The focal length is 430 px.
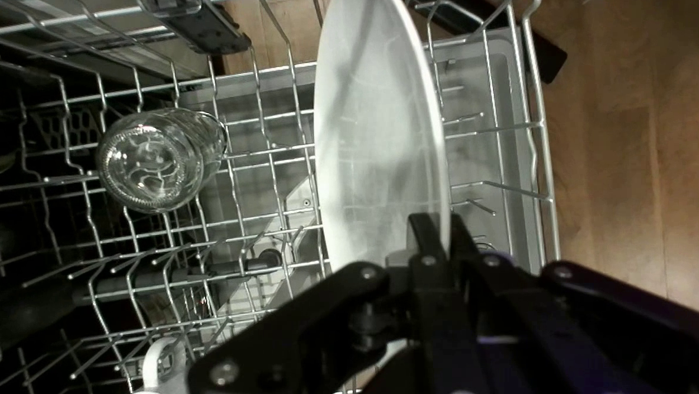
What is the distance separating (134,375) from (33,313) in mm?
150

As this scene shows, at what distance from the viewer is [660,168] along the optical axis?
3.396 feet

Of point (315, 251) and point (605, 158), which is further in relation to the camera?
point (605, 158)

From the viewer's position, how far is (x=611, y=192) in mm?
1049

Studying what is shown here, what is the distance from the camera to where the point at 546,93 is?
1.027m

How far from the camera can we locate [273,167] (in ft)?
1.619

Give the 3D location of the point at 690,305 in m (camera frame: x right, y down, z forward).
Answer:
(0.860, 0.274, 1.068)

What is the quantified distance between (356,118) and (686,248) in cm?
116.3

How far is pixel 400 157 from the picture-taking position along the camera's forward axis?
0.228 m

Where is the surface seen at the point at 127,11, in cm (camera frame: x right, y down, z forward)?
(-18.3, -15.3, 36.6)

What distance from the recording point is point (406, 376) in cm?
8.5

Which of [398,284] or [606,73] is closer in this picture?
[398,284]

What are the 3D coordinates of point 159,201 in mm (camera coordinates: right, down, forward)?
(-144, 3, 333)

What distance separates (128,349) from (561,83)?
102.3cm

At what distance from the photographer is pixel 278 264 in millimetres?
511

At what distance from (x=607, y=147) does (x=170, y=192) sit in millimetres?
1043

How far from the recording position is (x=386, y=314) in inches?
4.77

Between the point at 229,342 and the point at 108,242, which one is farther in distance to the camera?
the point at 108,242

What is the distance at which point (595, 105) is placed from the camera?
3.363 feet

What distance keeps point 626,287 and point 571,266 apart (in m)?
0.014

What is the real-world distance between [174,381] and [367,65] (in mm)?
407

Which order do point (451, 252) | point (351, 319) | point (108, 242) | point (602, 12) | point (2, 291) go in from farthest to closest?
1. point (602, 12)
2. point (108, 242)
3. point (2, 291)
4. point (451, 252)
5. point (351, 319)

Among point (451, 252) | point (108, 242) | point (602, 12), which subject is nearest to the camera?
point (451, 252)
